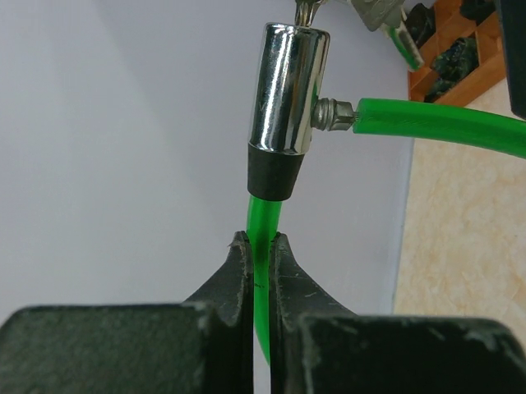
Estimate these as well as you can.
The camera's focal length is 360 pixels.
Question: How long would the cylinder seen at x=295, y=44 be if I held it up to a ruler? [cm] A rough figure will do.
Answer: 6 cm

